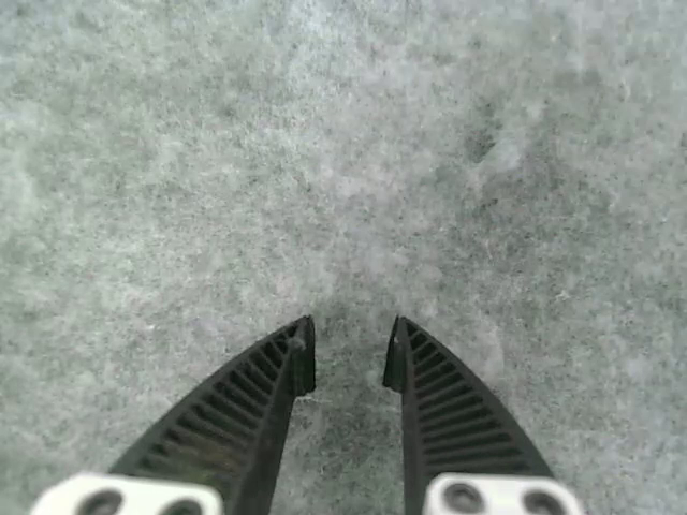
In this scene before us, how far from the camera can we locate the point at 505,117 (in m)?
0.148

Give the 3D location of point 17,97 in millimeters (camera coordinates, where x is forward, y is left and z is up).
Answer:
(129, 90, 43)

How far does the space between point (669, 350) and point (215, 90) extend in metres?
0.156

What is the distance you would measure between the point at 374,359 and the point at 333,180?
0.172 feet

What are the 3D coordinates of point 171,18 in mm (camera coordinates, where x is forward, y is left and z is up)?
(137, 51, 68)

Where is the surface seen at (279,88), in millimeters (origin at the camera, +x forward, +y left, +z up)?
(140, 21, 49)

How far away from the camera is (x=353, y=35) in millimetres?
145

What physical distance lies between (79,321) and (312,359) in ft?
0.203

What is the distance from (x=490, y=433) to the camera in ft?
0.289

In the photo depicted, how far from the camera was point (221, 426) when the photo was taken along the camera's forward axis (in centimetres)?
9.1

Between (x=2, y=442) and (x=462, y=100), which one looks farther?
(x=462, y=100)

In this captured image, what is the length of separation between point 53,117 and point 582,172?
15.3 cm

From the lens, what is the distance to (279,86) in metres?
0.140

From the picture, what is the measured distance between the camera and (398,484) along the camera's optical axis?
0.133 m

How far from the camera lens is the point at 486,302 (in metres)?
0.142

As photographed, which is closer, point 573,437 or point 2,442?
point 2,442

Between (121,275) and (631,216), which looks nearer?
(121,275)

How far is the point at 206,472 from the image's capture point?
8.0cm

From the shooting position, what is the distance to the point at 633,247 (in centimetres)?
15.0

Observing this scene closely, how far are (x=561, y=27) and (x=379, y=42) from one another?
60 millimetres

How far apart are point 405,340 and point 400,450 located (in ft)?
0.123
